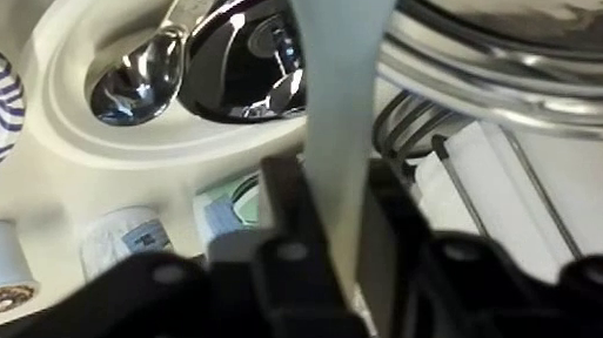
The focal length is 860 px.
How long would a straight line from the spot at pixel [319, 265] to the spot at pixel [560, 191] be? Use metres.
0.435
At what distance from the camera does the spot at pixel [319, 265] appear? Use metres.
0.125
What depth does the camera see the spot at pixel [96, 126] at? Use metres.
0.445
The spot at pixel [118, 55] closer than 0.5 m to the lens?
Yep.
